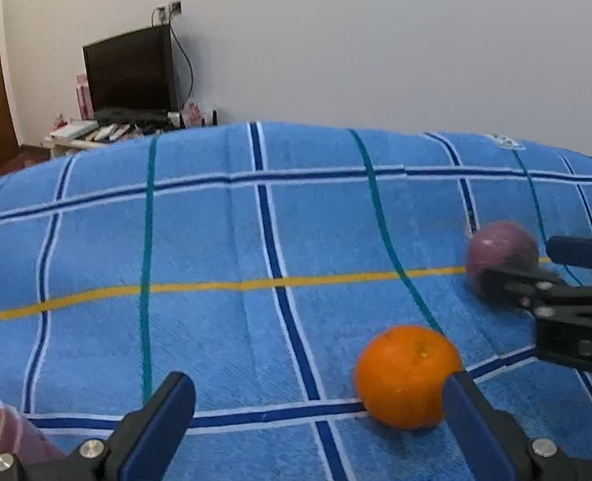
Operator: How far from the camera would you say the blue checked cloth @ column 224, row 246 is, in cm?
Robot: 21.0 centimeters
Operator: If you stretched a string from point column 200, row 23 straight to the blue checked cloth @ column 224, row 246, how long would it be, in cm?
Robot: 152.0 centimeters
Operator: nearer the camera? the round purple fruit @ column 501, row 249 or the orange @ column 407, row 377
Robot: The orange
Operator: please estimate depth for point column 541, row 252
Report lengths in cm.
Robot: 23.1 centimeters
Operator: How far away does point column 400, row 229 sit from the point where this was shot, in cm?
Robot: 23.0 centimeters
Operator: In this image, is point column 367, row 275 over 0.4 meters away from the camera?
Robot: No
